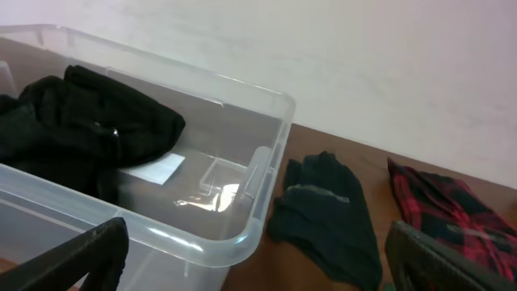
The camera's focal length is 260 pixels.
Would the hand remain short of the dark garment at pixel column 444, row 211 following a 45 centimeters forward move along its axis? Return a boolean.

false

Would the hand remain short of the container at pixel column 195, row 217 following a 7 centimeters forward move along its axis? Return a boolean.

true

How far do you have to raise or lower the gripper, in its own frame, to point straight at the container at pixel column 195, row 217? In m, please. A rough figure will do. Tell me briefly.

The gripper should go 0.13 meters down.

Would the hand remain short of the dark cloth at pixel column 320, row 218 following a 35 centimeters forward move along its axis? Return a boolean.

false

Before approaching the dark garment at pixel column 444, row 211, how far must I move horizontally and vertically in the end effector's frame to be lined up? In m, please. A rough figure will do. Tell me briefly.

Move the gripper 0.28 meters right and 0.18 meters down.

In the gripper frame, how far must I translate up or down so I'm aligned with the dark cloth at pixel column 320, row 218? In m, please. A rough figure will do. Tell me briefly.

The gripper should go 0.14 meters down.

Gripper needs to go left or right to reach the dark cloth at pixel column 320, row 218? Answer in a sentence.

With the gripper as reference, the dark cloth at pixel column 320, row 218 sits to the right.

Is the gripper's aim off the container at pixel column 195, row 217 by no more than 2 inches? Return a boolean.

false

